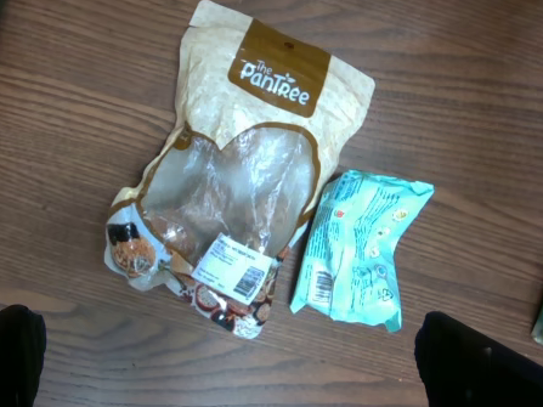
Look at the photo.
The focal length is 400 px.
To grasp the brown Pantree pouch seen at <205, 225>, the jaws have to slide left.
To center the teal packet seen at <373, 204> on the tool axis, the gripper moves 10.7 centimeters to the right and 6.4 centimeters down.
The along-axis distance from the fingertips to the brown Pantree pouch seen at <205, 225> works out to 16.6 centimeters.
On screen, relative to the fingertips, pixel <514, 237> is higher.
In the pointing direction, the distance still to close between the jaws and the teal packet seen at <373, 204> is 18.2 centimeters.
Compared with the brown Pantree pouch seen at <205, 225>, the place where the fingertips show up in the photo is lower.
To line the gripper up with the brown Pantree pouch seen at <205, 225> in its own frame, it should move 1.5 centimeters to the left and 7.2 centimeters down.
